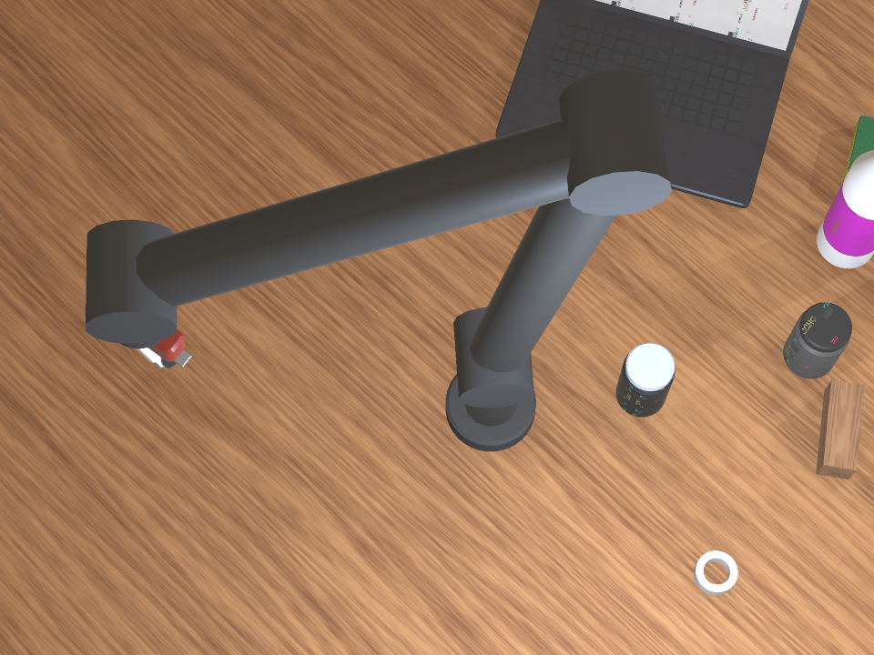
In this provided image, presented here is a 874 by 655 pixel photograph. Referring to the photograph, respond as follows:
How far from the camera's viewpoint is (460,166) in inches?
53.19

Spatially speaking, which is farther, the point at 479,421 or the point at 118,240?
the point at 479,421

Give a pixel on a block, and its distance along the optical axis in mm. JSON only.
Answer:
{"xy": [840, 429], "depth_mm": 1935}

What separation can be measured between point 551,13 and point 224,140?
0.477m

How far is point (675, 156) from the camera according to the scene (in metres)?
2.102

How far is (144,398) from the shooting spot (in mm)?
2005

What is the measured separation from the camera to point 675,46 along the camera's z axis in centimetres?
215.8

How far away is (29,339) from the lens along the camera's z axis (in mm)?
2035

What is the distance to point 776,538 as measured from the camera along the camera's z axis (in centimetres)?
193.2

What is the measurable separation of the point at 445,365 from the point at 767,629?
506 mm

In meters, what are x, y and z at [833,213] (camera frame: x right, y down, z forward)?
(0.490, -0.141, 1.977)

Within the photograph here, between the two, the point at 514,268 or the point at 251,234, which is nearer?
the point at 251,234

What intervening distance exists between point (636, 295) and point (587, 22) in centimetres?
39.8

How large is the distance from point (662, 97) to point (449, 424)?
21.08 inches

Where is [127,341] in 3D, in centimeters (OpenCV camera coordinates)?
(-29.4, 1.3, 152.1)

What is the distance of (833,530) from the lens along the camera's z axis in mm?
1935

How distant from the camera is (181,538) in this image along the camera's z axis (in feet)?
6.369

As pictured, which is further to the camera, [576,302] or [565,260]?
[576,302]
